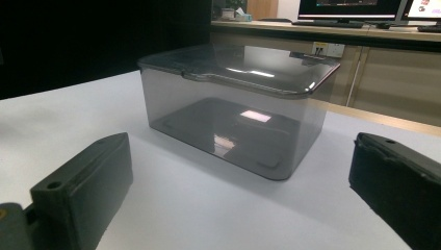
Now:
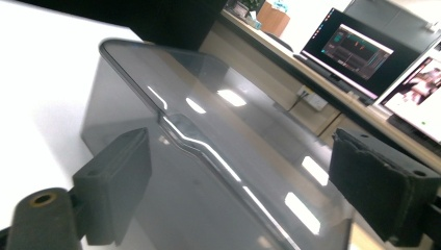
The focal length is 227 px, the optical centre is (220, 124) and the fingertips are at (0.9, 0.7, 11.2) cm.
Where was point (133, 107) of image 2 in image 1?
[169, 81]
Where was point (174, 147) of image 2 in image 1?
[197, 84]
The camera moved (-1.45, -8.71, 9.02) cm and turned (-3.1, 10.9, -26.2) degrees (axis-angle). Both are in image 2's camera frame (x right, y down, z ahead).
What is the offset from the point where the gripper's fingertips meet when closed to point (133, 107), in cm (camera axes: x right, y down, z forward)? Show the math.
Same point in image 1: (169, 81)
Lens distortion: small
Without the rotation = (169, 81) rotated by (3.1, -10.9, 26.2) degrees = (151, 36)
Disparity in y = 36 − 107 = -71 px
Pixels from centre = 36 − 124 = -88 px
Depth = (focal length × move down − pixels from centre × move ahead) / disparity = (227 × (-8.71) − (-88) × 9.02) / (-71) = (-1977.17 − (-793.76)) / (-71) = -1183.41 / (-71) = 16.7 cm
Right of the camera = (x − centre x) × depth / focal length = (133 − 220) × 16.7 / 227 = -6.4 cm
Down from the camera = (y − centre y) × depth / focal length = (107 − 124) × 16.7 / 227 = -1.3 cm
From the fingertips = (right, down, depth) − fingertips = (-6.4, -1.3, 16.7) − (0.9, 0.7, 11.2) = (-7.3, -2.0, 5.5) cm
Is that point where the fingertips would close? no
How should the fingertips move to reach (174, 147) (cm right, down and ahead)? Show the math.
Same point in image 1: (197, 84)
Lens distortion: small
Without the rotation = (197, 84) rotated by (3.1, -10.9, 26.2) degrees = (177, 54)
Disparity in y = 54 − 147 = -93 px
Pixels from centre = 54 − 124 = -70 px
Depth = (focal length × move down − pixels from centre × move ahead) / disparity = (227 × (-8.71) − (-70) × 9.02) / (-93) = (-1977.17 − (-631.4)) / (-93) = -1345.77 / (-93) = 14.5 cm
Right of the camera = (x − centre x) × depth / focal length = (174 − 220) × 14.5 / 227 = -2.9 cm
Down from the camera = (y − centre y) × depth / focal length = (147 − 124) × 14.5 / 227 = 1.5 cm
From the fingertips = (right, down, depth) − fingertips = (-2.9, 1.5, 14.5) − (0.9, 0.7, 11.2) = (-3.8, 0.8, 3.3) cm
Is that point where the fingertips would close? no
